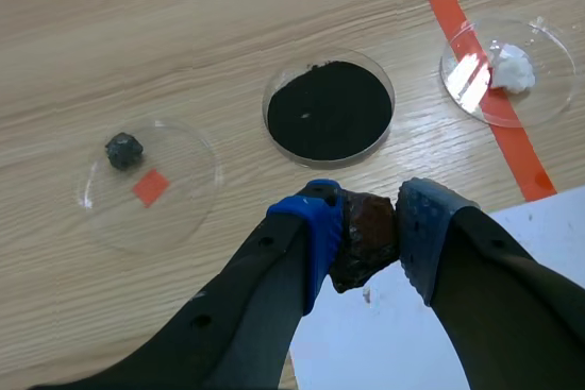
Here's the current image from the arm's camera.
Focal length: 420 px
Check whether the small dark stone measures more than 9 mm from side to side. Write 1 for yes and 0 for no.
1
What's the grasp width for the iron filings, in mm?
83 mm
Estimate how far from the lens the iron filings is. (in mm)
288 mm
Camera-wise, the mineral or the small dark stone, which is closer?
The mineral
